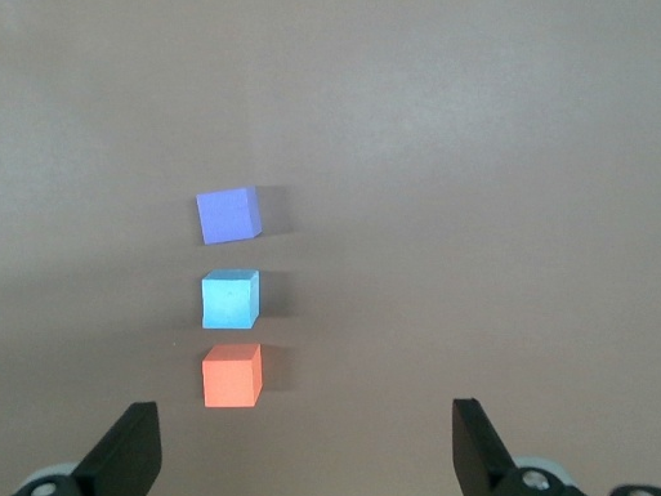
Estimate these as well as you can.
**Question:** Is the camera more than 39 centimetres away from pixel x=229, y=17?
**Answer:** Yes

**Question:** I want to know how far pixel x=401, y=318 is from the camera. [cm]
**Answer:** 66.6 centimetres

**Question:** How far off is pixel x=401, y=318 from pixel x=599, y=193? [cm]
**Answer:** 30.1 centimetres

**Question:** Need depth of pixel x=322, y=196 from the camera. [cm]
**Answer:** 64.2 centimetres

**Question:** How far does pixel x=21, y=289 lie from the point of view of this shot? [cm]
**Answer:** 68.4 centimetres

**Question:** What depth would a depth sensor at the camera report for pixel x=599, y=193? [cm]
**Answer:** 62.5 centimetres

